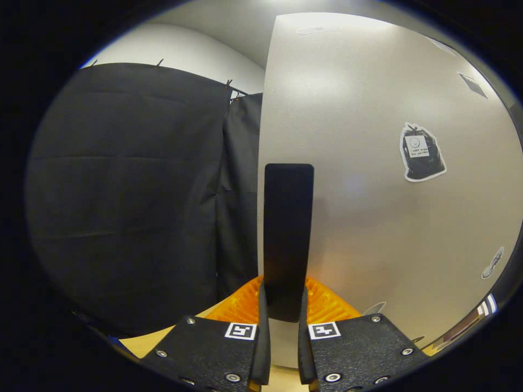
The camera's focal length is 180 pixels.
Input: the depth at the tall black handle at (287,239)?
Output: 11.2 cm.
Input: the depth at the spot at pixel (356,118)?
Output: 12.5 cm.
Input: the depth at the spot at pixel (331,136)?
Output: 13.7 cm.
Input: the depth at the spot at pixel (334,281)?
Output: 14.0 cm.
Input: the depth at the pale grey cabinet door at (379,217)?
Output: 12.0 cm.
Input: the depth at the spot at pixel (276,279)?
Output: 11.6 cm.
